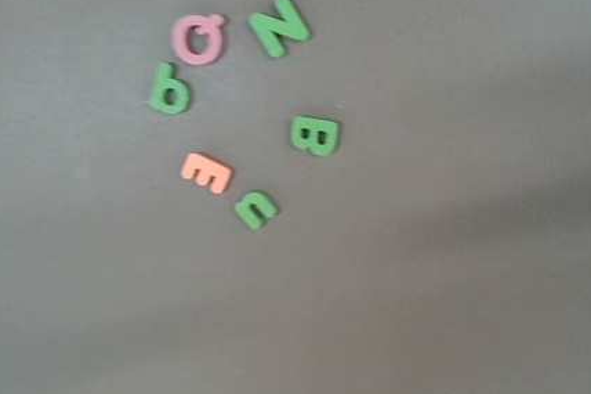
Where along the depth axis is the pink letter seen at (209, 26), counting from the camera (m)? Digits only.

0.357

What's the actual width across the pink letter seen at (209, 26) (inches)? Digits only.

1.4

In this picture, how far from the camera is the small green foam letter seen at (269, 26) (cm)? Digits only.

35.6

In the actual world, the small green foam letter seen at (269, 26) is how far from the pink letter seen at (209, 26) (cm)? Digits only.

4.1

